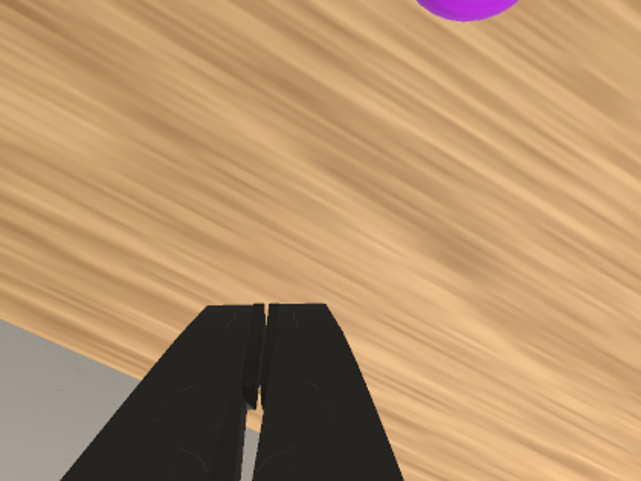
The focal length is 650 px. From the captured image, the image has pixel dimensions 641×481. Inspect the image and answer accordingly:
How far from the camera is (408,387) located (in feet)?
0.895

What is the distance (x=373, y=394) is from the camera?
275 mm

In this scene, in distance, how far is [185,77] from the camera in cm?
20.8

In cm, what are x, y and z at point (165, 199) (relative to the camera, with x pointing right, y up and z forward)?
(-5.4, 1.5, 23.0)

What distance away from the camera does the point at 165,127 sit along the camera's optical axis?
21.6cm

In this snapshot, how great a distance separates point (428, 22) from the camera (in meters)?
0.199

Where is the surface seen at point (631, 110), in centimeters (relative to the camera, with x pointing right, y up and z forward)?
(10.3, 4.3, 21.4)

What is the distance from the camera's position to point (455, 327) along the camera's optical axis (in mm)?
258

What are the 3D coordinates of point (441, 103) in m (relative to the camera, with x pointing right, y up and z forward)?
(0.040, 0.045, 0.212)

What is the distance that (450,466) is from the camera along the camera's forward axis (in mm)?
296

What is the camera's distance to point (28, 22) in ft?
0.653

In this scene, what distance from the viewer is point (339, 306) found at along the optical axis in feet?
0.829
